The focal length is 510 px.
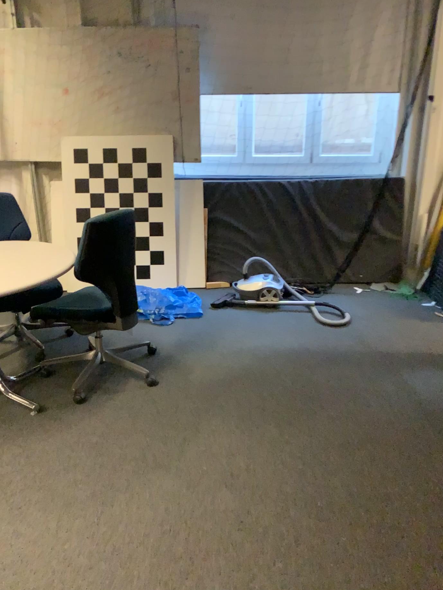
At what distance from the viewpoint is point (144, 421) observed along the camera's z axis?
8.30ft

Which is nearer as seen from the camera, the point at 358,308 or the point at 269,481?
the point at 269,481

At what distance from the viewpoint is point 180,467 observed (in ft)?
7.25

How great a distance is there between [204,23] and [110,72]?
2.72ft

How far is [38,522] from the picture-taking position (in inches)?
75.4

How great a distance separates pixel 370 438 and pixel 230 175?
2769 millimetres

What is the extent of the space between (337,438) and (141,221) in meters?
2.54

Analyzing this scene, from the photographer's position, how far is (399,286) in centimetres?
433

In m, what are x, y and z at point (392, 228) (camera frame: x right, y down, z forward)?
(1.44, -0.56, 4.31)

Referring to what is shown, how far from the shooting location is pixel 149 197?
4232 millimetres

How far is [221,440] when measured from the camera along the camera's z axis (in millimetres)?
2384

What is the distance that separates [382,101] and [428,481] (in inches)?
138

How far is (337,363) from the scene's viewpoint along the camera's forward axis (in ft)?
10.1

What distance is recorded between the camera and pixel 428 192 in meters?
4.15

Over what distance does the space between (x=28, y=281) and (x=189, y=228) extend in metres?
2.20

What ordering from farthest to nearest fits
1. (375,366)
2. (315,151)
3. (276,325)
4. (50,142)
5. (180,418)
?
(315,151) > (50,142) > (276,325) > (375,366) > (180,418)

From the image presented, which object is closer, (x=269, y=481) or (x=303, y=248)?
(x=269, y=481)

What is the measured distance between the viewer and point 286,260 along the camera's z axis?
14.5 feet

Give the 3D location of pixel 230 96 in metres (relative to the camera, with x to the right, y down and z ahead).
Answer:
(0.08, -1.77, 4.54)

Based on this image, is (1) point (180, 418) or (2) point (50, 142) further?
(2) point (50, 142)

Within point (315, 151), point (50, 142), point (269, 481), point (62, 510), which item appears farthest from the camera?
point (315, 151)

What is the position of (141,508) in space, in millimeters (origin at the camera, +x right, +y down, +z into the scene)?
(-308, 826, 1985)

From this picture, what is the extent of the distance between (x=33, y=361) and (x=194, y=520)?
1.64m
